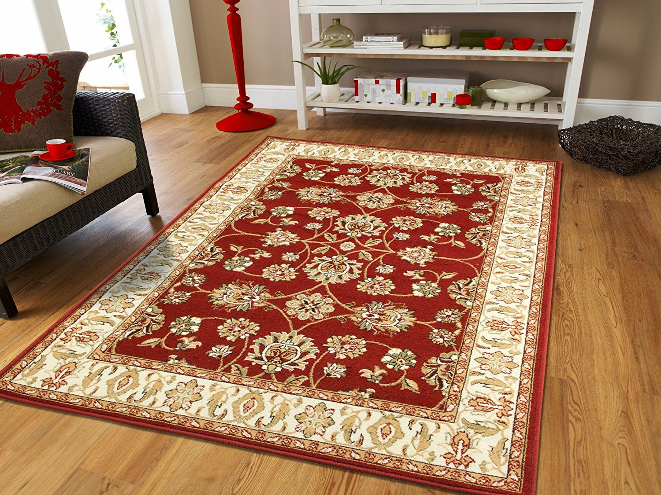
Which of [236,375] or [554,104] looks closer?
[236,375]

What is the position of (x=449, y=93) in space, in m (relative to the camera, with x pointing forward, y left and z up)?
(3.59, -0.75, 0.98)

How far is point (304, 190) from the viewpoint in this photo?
297 cm

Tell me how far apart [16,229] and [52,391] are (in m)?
0.64

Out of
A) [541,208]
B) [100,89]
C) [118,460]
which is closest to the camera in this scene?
[118,460]

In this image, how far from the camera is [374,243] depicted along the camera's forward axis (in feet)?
8.07

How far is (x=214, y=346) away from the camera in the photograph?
6.19 ft

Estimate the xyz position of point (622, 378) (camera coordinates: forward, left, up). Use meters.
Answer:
(1.69, -0.87, -0.39)

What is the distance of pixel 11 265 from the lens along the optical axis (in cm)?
202

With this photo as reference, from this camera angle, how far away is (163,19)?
412 cm

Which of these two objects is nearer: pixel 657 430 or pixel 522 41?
pixel 657 430

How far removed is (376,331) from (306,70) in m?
2.78

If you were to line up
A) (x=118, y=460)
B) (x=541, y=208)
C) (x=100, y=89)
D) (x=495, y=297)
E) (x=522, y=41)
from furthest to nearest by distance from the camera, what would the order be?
(x=100, y=89) → (x=522, y=41) → (x=541, y=208) → (x=495, y=297) → (x=118, y=460)

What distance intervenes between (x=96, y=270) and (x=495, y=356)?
1.64 meters

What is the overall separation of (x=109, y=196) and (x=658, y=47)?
3.26m

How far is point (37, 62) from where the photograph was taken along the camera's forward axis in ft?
7.84

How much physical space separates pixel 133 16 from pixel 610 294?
12.2ft

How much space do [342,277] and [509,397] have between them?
82 centimetres

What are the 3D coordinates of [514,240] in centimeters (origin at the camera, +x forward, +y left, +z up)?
(243, -79, 3)

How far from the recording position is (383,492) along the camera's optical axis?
140 cm

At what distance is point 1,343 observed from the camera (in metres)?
1.94

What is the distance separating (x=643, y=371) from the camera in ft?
5.61

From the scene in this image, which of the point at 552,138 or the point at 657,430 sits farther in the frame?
the point at 552,138
